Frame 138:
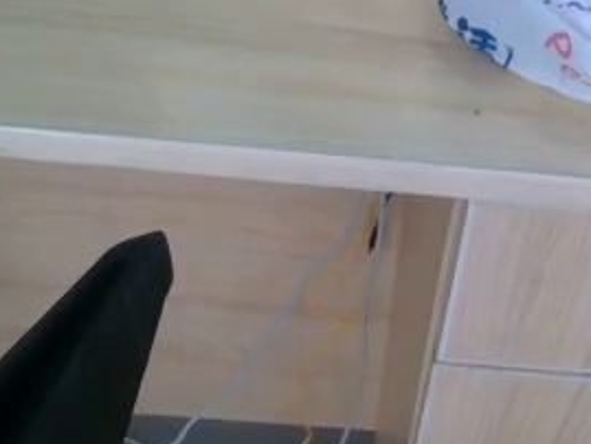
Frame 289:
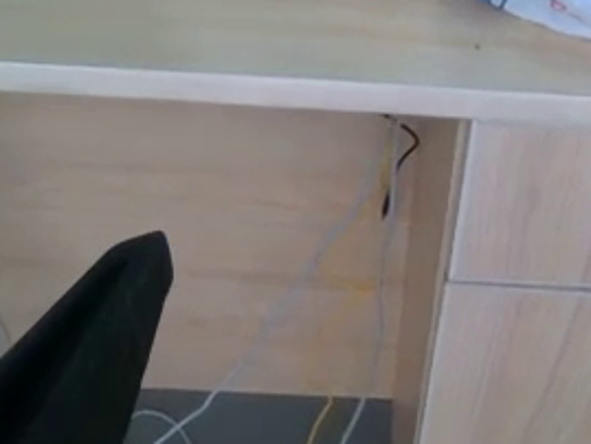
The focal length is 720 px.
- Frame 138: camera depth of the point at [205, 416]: 127.6 cm.
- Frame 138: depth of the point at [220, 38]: 44.1 cm.
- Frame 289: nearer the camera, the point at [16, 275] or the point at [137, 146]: The point at [137, 146].
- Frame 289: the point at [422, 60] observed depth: 41.6 cm.
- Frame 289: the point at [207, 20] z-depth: 46.0 cm.
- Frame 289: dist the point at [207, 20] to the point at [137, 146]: 56.5 cm.
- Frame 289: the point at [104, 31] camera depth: 45.2 cm.
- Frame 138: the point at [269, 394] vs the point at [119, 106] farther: The point at [269, 394].
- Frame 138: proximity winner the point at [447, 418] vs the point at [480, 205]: The point at [480, 205].
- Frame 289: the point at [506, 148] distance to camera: 40.5 cm.
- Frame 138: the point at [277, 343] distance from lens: 112.2 cm.
